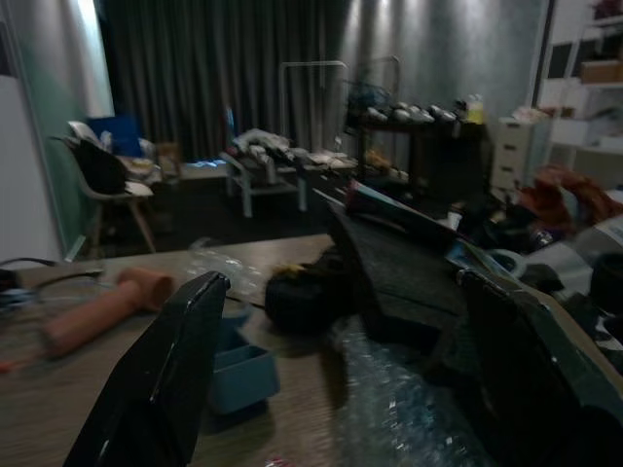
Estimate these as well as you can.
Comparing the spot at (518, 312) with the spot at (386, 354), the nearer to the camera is the spot at (518, 312).
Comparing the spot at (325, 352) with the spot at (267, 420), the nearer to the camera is the spot at (267, 420).
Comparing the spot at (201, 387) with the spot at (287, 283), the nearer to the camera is the spot at (201, 387).
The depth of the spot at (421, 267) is 32.7 cm.
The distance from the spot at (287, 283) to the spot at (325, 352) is 7.4 cm.
